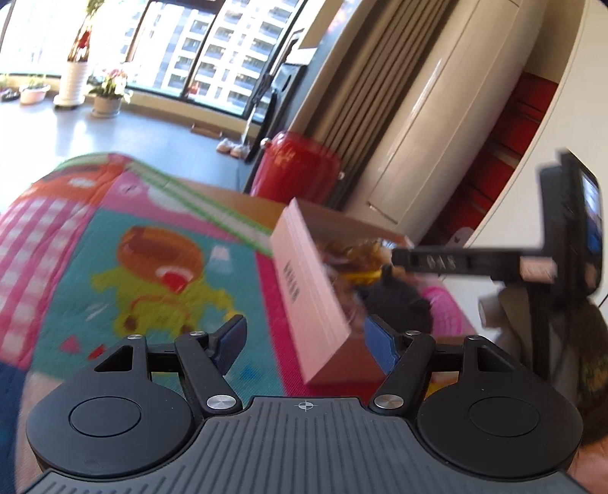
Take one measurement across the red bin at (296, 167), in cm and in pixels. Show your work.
Physical size ≈ 26.1 cm
Edge pixels: (261, 160), (334, 184)
Apparent size = √((334 - 261)² + (184 - 160)²) = 77 px
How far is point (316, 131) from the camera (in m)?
1.045
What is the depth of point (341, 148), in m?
1.067
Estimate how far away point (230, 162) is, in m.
2.067
